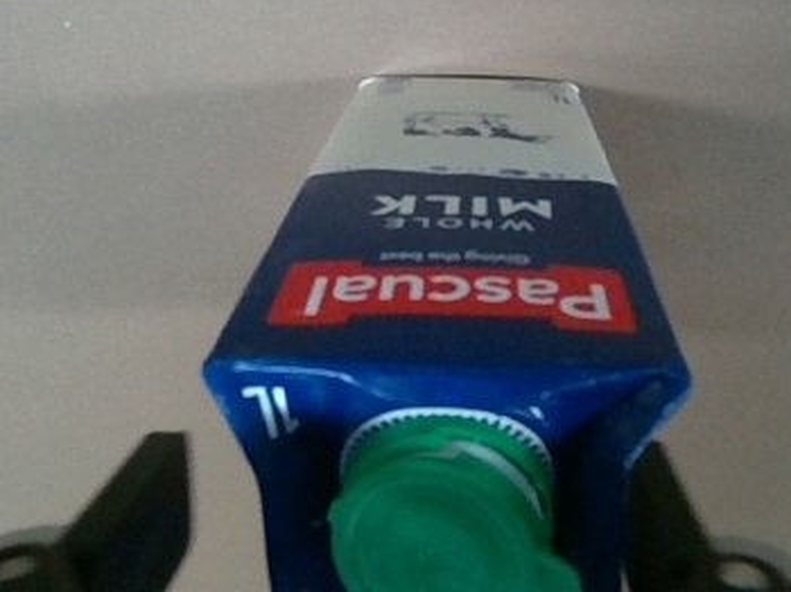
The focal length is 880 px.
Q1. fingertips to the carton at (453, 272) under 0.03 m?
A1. nope

